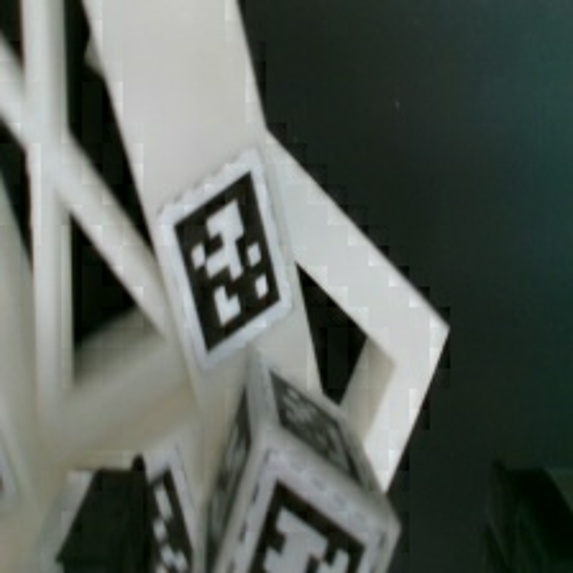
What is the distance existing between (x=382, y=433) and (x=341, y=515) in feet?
0.436

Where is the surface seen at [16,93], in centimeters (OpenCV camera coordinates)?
(-5.8, -2.3, 8.6)

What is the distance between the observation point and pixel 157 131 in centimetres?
9.0

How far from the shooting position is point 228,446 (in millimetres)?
95

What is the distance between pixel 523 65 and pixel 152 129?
19.8cm

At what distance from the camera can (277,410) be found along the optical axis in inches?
3.14

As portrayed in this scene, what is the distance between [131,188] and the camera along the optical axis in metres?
0.184

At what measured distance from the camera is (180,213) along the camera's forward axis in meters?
0.093

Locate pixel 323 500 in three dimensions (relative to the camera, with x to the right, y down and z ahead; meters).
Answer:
(0.006, 0.023, 0.075)

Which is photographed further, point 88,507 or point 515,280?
point 515,280

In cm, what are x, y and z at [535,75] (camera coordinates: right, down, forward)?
(12.9, -6.1, 21.3)

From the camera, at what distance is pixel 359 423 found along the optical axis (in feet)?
0.686

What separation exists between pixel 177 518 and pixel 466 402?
193 millimetres

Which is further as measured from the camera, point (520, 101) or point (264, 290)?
point (520, 101)

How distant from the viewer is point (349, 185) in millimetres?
203

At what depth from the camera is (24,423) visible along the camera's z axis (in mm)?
98

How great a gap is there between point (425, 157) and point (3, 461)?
18.8 centimetres

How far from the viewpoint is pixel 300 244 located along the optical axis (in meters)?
0.175

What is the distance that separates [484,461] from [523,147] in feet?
0.360

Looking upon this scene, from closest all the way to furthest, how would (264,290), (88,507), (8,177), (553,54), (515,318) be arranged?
(88,507) < (264,290) < (8,177) < (553,54) < (515,318)

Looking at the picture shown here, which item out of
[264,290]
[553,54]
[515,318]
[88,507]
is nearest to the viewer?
[88,507]

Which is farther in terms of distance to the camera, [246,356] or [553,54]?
[553,54]

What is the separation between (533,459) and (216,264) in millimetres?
248
